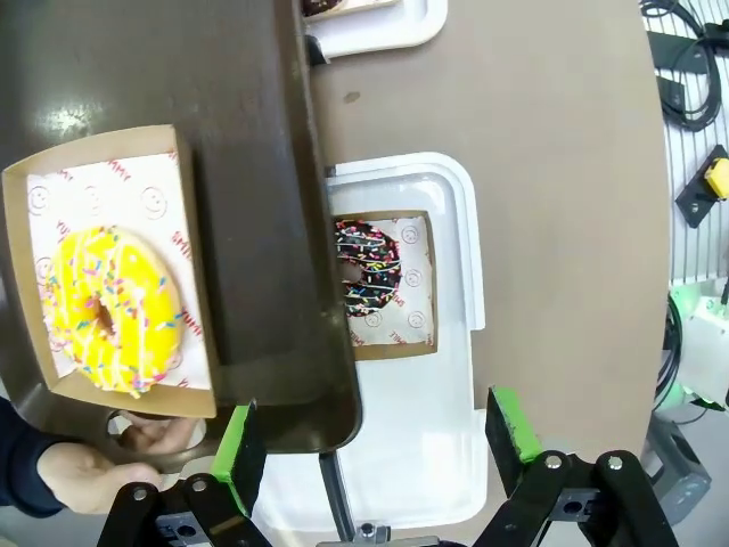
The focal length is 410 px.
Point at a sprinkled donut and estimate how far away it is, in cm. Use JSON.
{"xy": [366, 247], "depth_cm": 37.5}
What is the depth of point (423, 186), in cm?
38.2
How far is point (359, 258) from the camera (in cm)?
37.9
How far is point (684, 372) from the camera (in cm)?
53.5
